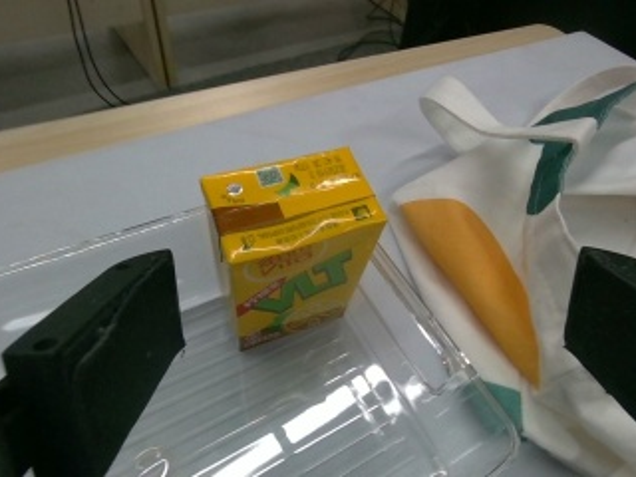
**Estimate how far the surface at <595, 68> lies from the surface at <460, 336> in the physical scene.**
17.8 inches

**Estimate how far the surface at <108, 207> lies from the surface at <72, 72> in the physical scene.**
51.6 inches

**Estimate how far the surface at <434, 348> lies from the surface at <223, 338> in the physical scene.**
5.0 inches

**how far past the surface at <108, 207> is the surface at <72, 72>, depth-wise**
41.2 inches

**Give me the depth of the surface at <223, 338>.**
10.0 inches

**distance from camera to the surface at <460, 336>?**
10.0 inches

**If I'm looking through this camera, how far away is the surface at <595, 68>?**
20.2 inches

